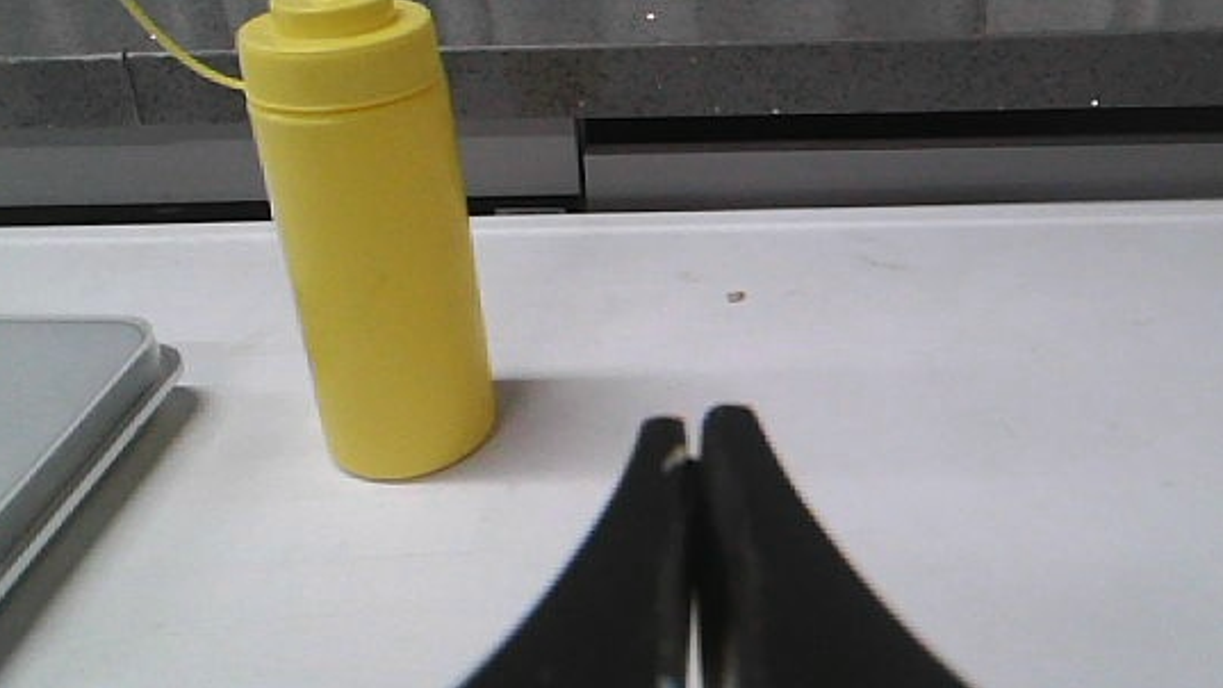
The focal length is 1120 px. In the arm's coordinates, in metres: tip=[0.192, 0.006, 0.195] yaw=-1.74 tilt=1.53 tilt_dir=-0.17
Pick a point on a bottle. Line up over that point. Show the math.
Bottle: at (347, 92)
Spot straight below the gripper: below the picture
Error right in the picture: about -0.111 m
Error up in the picture: about 0.229 m
Picture right, in the arm's axes = (cos(yaw), sin(yaw)) = (cos(-1.74), sin(-1.74)) = (-0.168, -0.986)
Picture up, in the arm's axes = (-sin(yaw), cos(yaw)) = (0.986, -0.168)
Move = error right * picture right + error up * picture up = -0.111 * (-0.168, -0.986) + 0.229 * (0.986, -0.168) = (0.244, 0.071) m
Goal = tip + move = (0.192, 0.006) + (0.244, 0.071) = (0.436, 0.077) m
Distance to move = sqrt(0.244^2 + 0.071^2) = 0.254 m
Lined up before moving (within 0.02 m)? 0.254 >= 0.02, so no
